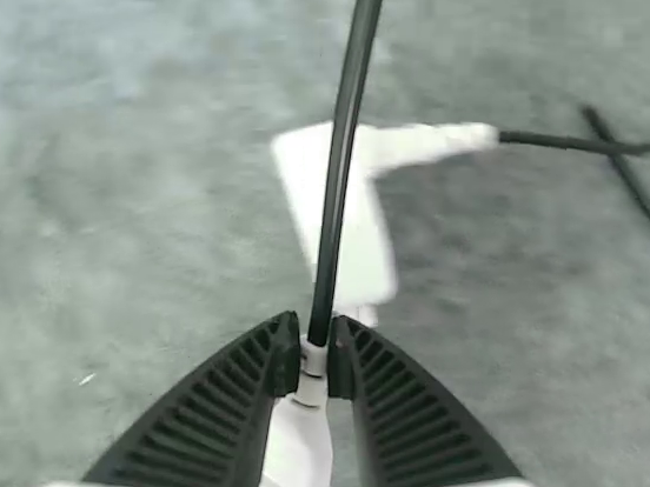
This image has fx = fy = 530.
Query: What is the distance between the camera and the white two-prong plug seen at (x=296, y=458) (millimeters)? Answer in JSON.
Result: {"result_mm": 133}
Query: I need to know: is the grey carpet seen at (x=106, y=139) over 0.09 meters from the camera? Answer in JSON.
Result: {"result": true}
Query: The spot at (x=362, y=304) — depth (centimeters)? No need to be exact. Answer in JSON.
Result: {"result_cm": 14}
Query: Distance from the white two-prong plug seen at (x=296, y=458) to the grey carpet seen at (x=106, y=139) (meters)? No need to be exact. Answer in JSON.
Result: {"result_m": 0.11}
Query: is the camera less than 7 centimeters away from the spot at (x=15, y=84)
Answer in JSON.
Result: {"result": false}
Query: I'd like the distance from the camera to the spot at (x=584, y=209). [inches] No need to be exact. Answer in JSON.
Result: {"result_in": 7}
